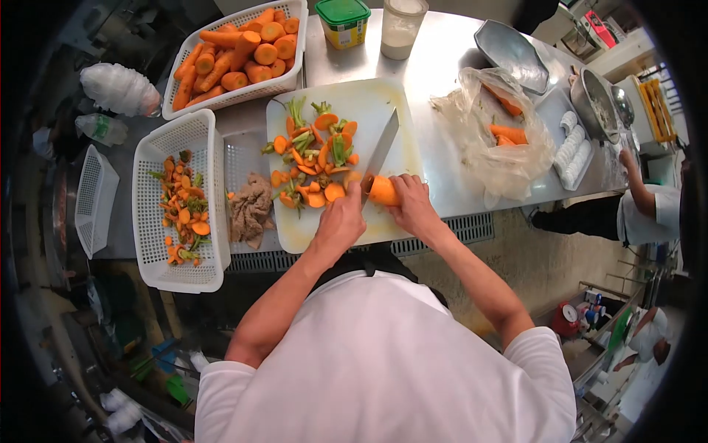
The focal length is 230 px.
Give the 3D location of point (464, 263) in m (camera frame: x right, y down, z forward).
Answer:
(0.191, 0.073, 0.355)

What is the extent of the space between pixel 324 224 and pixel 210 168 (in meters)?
0.30

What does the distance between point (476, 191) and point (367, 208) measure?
0.944ft

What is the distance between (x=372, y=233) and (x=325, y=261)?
0.532ft

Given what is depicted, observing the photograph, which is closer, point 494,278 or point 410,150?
point 494,278

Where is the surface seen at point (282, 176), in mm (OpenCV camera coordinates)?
(-158, -98, 482)

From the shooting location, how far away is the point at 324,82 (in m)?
0.51

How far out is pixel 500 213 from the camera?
4.734ft

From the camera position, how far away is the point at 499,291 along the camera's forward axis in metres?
0.32

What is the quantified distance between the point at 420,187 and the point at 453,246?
0.427ft

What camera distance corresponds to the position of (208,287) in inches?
16.65

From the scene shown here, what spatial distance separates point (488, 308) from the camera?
1.083ft

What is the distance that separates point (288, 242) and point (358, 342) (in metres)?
0.32

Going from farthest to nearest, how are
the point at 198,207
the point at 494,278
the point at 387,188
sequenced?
the point at 198,207, the point at 387,188, the point at 494,278

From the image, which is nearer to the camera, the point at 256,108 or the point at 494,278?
the point at 494,278

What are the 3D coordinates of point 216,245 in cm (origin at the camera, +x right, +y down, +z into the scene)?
(-29.5, 5.3, 41.9)

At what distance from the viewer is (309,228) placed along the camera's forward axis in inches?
19.68

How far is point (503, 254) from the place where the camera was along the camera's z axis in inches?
57.65

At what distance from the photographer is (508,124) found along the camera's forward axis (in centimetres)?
50.9

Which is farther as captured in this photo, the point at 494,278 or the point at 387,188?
the point at 387,188

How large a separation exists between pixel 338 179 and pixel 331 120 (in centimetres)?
13.3

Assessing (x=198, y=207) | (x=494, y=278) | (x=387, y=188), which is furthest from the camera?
(x=198, y=207)

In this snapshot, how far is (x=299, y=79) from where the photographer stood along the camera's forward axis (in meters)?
0.52
